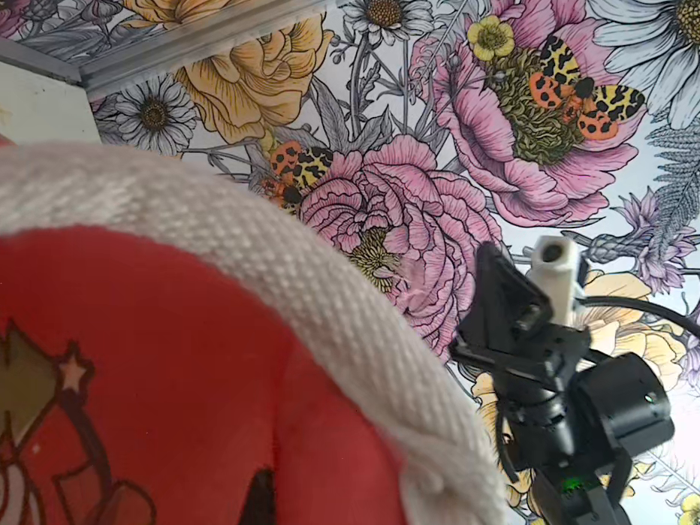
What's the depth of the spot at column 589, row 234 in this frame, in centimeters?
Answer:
77.5 centimeters
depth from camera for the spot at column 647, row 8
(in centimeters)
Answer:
72.4 centimeters
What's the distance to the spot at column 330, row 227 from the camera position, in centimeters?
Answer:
75.8 centimeters
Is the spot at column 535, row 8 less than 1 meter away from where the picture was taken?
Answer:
yes
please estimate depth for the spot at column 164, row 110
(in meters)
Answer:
0.711 meters
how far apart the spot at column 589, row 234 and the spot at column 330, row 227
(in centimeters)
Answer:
37.2 centimeters
